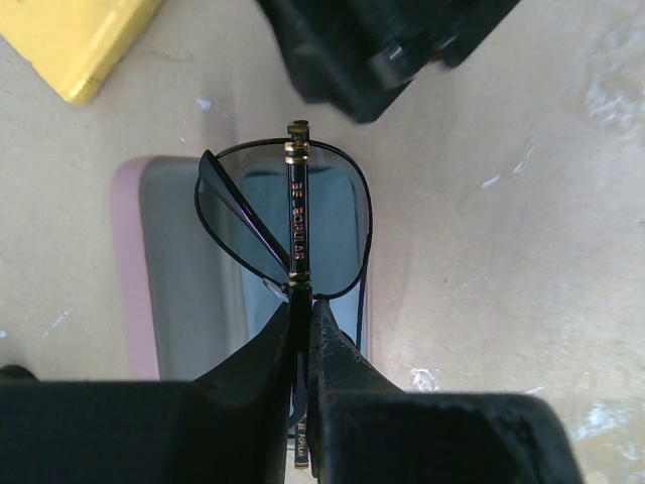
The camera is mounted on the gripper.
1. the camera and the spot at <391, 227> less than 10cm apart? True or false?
False.
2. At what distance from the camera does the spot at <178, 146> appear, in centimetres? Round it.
~21cm.
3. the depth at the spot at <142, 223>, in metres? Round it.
~0.13m.
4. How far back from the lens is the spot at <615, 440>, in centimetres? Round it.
~20cm.
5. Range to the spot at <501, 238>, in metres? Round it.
~0.19m.
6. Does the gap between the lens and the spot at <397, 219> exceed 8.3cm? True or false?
True.
